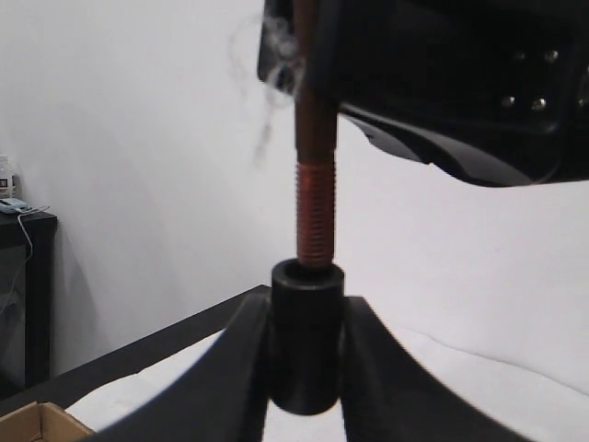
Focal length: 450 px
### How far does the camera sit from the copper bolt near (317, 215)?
Approximately 4.0 inches.

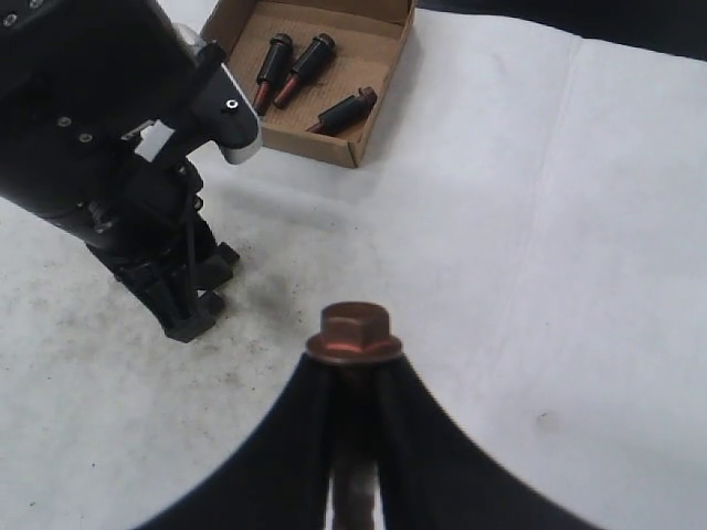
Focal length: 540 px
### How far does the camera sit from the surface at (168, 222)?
Approximately 11.4 inches.

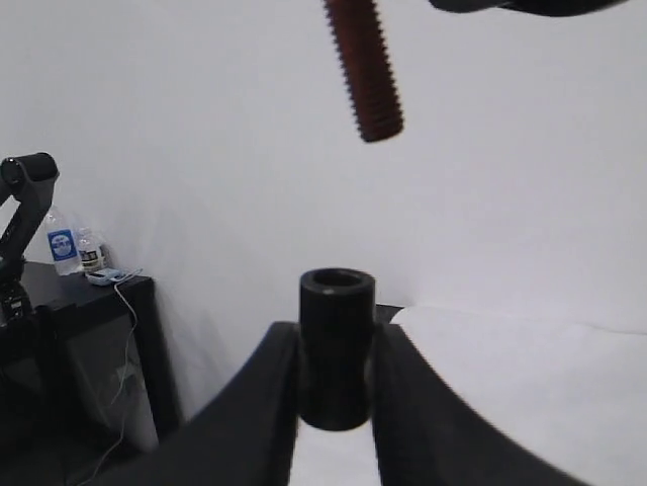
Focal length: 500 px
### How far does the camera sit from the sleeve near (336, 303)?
Approximately 4.1 inches.

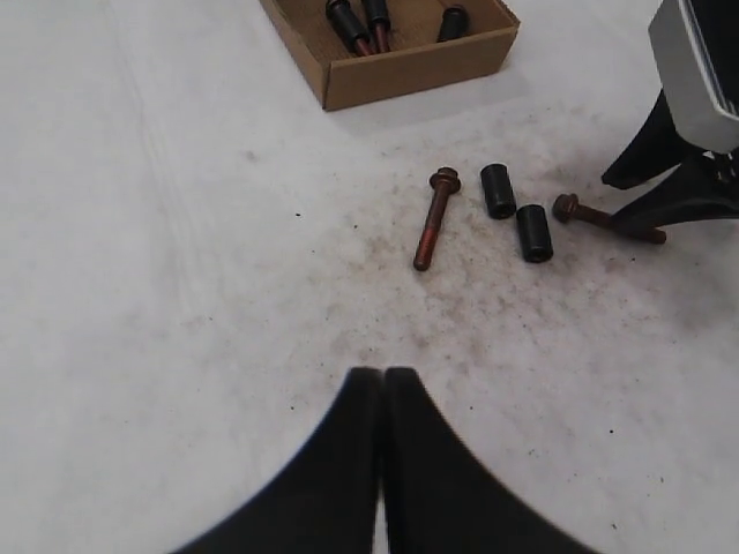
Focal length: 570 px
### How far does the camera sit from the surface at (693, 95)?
Approximately 8.7 inches.

